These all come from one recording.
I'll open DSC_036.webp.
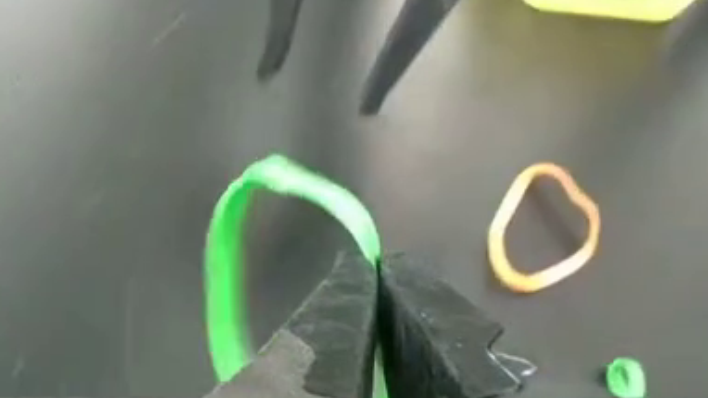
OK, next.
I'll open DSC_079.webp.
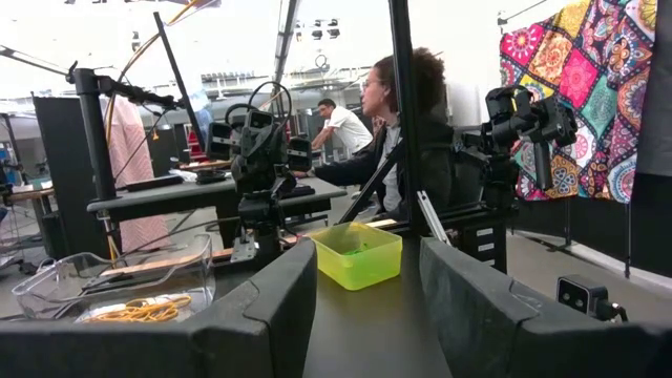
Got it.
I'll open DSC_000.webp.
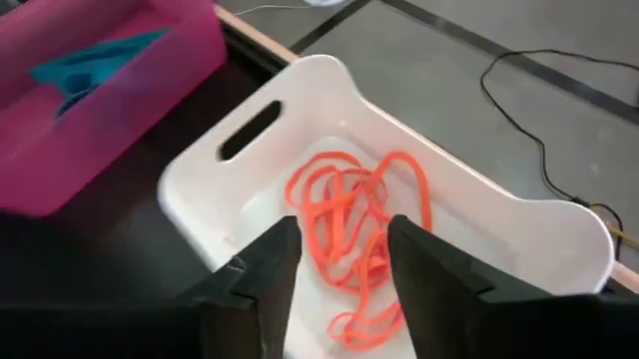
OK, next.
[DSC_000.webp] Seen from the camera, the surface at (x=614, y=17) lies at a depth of 137.6 cm.
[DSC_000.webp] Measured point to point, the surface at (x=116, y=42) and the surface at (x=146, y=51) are 13.8 cm apart.
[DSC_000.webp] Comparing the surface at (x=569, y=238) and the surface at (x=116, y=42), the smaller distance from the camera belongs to the surface at (x=569, y=238).
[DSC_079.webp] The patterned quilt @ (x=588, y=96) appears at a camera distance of 218.2 cm.
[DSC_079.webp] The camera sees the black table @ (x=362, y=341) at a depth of 43.3 cm.
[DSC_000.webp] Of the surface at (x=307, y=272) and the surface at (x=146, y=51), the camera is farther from the surface at (x=146, y=51).
